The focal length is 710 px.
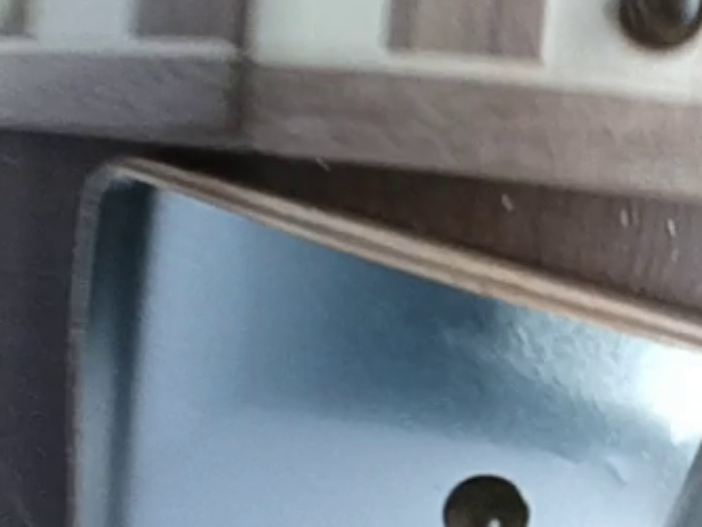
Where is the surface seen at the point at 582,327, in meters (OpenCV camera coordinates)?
(0.051, 0.015, 0.150)

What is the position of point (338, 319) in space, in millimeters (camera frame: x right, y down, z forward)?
(-3, 13, 168)

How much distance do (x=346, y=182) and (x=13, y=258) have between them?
110 mm

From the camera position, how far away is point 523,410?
15.9cm

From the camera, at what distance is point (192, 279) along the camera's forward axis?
0.178 meters

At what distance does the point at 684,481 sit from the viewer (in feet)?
0.494

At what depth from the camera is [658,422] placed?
0.150 m

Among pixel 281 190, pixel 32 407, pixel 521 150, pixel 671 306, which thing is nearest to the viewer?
pixel 521 150

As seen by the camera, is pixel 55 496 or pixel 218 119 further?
pixel 55 496

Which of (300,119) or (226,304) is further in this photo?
(226,304)

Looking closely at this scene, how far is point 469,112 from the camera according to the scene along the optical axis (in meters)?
0.124

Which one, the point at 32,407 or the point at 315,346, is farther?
the point at 32,407

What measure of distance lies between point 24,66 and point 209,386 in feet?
0.304

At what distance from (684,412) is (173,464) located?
0.448 ft

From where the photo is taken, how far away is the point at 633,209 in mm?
143

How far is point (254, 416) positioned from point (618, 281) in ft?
0.320

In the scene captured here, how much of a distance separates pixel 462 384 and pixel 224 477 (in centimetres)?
7.4

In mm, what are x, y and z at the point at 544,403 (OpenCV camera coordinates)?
(44, 33, 157)

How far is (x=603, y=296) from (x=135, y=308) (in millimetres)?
119

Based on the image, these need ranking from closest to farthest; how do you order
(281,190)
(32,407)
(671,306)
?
(671,306) → (281,190) → (32,407)

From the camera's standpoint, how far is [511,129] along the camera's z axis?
4.84 inches

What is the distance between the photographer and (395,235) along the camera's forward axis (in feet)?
0.522

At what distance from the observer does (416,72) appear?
12.6 cm
